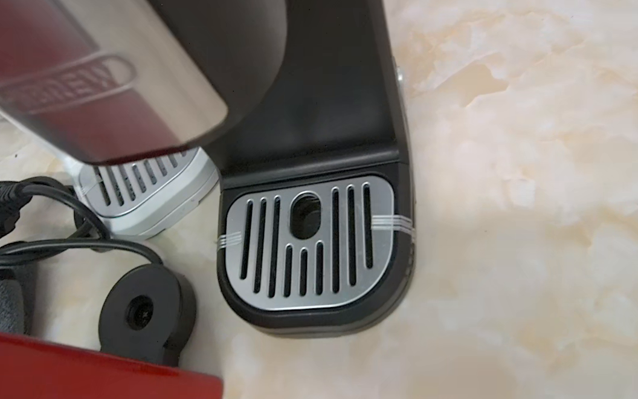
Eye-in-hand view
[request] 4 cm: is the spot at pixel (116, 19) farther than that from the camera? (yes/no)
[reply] yes
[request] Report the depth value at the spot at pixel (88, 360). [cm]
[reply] about 15.6 cm
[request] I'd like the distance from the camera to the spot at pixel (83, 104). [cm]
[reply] about 8.2 cm
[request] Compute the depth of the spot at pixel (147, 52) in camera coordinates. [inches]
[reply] about 3.0 in
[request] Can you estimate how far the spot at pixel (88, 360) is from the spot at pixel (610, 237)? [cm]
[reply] about 24.8 cm
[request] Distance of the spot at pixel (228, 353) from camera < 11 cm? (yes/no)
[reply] no
